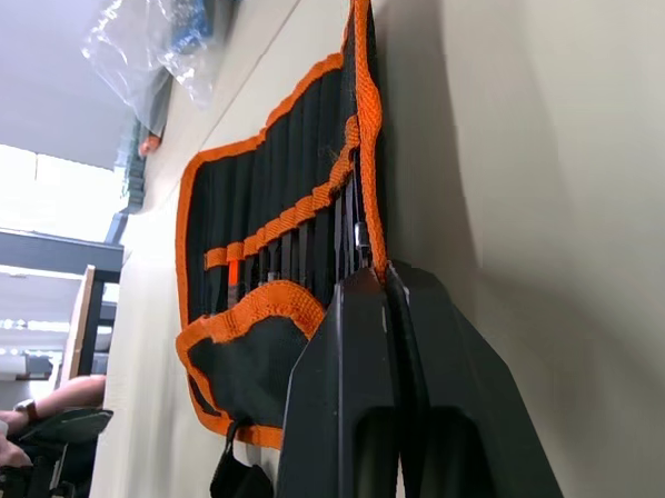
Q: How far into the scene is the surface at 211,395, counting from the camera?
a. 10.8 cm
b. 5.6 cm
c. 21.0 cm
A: c
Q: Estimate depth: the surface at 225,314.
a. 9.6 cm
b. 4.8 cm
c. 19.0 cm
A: c
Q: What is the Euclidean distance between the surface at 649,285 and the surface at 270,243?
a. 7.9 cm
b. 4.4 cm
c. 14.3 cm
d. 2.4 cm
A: c
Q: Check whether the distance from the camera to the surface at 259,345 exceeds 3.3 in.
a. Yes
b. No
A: a
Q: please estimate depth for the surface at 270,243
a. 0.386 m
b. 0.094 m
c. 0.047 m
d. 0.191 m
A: d
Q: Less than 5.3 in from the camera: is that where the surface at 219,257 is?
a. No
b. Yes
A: a
